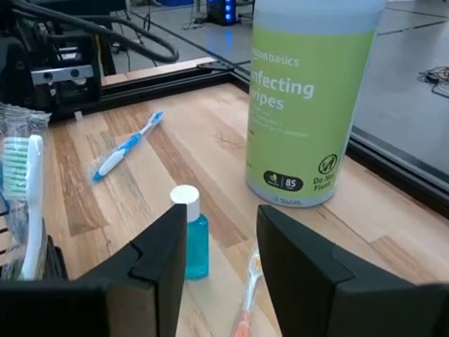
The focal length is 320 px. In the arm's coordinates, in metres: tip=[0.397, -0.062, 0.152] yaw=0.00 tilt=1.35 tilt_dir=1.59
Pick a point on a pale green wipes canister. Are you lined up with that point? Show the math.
Pale green wipes canister: pixel (316, 20)
Where the gripper would land if lowered vertically: below the image
Gap right in the image ≈ 0.085 m
Gap up in the image ≈ 0.179 m
Image right, in the arm's axes = (cos(yaw), sin(yaw)) = (cos(0.00), sin(0.00)) = (1.000, 0.000)
Image up, in the arm's axes = (-sin(yaw), cos(yaw)) = (0.000, 1.000)
Move = gap right × image right + gap up × image up = 0.085 × (1.000, 0.000) + 0.179 × (0.000, 1.000) = (0.085, 0.179) m
Goal = tip + move = (0.397, -0.062) + (0.085, 0.179) = (0.482, 0.117) m
Length of the move = √(0.085² + 0.179²) = 0.198 m
Lined up (within 0.02 m)? 0.198 ≥ 0.02, so no
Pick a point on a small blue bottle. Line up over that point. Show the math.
Small blue bottle: pixel (184, 194)
Where the gripper would land if lowered vertically: below the image
Gap right in the image ≈ -0.022 m
Gap up in the image ≈ 0.105 m
Image right, in the arm's axes = (cos(yaw), sin(yaw)) = (cos(0.00), sin(0.00)) = (1.000, 0.000)
Image up, in the arm's axes = (-sin(yaw), cos(yaw)) = (0.000, 1.000)
Move = gap right × image right + gap up × image up = -0.022 × (1.000, 0.000) + 0.105 × (0.000, 1.000) = (-0.022, 0.105) m
Goal = tip + move = (0.397, -0.062) + (-0.022, 0.105) = (0.375, 0.043) m
Length of the move = √((-0.022)² + 0.105²) = 0.107 m
Lined up to begin with (within 0.02 m)? 0.107 ≥ 0.02, so no
